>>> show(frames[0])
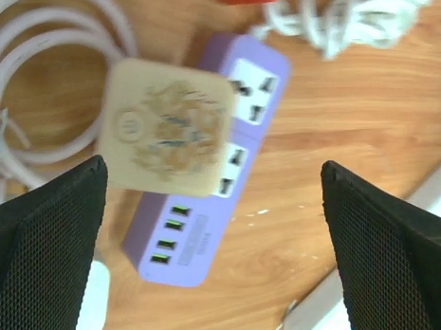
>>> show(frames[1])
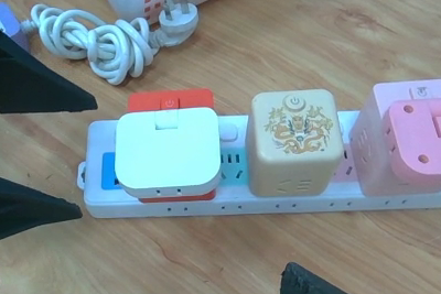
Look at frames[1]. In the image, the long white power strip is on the left.
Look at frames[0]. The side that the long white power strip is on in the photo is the right.
